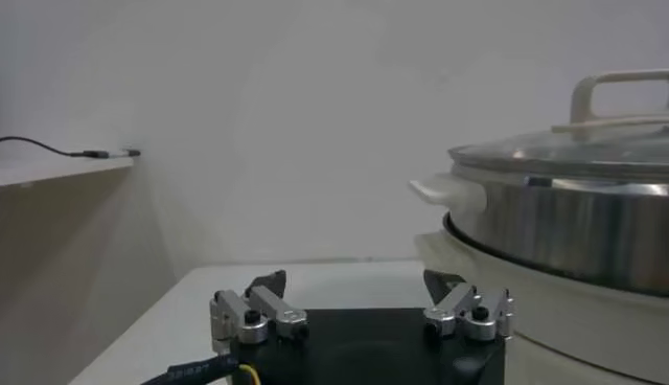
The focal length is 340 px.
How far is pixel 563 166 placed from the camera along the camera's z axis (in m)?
0.206

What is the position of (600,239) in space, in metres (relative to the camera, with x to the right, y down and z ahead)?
(0.154, 0.025, 0.199)

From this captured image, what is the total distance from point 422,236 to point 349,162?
292 millimetres

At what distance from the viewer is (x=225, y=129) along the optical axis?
0.611 metres

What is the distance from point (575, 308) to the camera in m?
0.217

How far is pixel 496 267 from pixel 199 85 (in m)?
0.555

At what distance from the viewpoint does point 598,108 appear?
0.579 metres

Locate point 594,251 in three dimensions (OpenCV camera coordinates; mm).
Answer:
(152, 33, 202)

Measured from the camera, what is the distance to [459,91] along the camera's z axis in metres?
0.586

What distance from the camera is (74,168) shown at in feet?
1.588

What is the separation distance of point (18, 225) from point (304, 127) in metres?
0.574

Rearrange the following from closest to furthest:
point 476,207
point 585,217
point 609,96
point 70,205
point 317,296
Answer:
point 585,217 → point 476,207 → point 317,296 → point 609,96 → point 70,205

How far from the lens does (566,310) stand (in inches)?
8.71

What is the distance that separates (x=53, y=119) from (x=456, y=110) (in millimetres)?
719

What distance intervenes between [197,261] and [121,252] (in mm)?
145

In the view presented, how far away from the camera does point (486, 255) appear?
0.259m

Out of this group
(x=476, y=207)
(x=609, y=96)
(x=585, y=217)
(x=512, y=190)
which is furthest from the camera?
(x=609, y=96)

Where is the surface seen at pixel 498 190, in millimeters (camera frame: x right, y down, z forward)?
(116, -4, 248)

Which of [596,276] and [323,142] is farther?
[323,142]

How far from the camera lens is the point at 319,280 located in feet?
1.868

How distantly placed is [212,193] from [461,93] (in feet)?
1.561

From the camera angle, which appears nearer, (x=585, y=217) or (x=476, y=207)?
(x=585, y=217)

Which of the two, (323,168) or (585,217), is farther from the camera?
(323,168)
